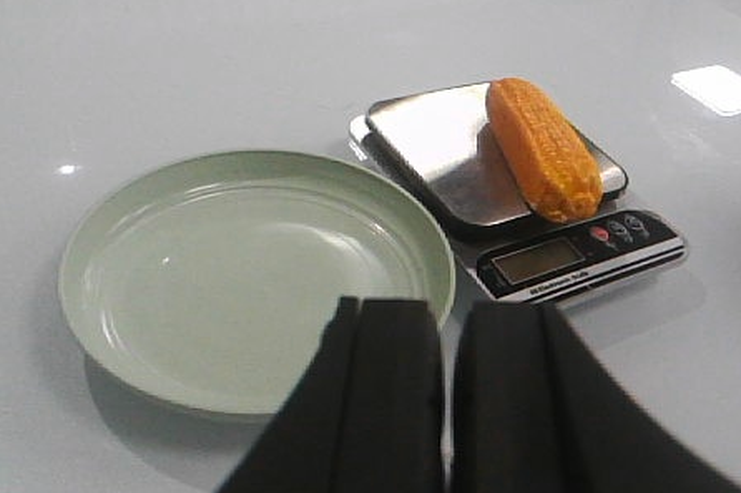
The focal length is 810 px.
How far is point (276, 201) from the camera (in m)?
0.497
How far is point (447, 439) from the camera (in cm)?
33.4
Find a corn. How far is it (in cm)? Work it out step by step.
Pixel: (552, 163)
Opposite edges: (509, 165), (576, 131)
Apparent size = √((576 - 509)² + (165 - 131)²) = 75 px
Real size ≈ 4.7 cm
Distance = focal length · real size / apparent size = 810 · 4.7 / 75 = 50.8 cm
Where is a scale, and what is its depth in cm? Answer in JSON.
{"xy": [429, 138], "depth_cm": 53.0}
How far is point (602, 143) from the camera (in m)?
0.632
